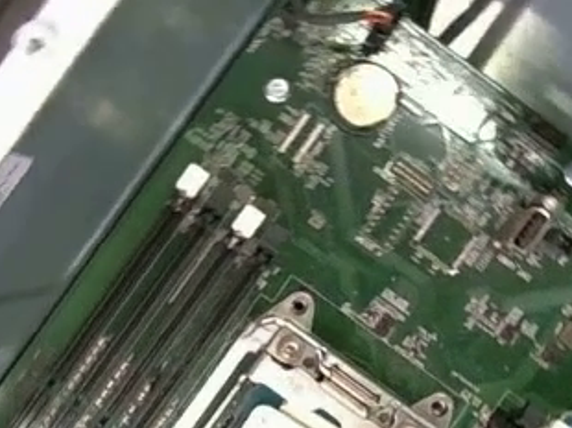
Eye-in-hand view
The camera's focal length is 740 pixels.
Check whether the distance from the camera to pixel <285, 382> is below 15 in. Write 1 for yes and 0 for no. 1
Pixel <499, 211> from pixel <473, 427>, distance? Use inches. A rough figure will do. 3 in
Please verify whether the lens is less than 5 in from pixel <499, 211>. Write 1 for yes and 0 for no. 0
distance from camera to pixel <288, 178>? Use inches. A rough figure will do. 9 in
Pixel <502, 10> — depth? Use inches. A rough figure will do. 10 in
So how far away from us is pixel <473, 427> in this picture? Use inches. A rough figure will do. 9 in
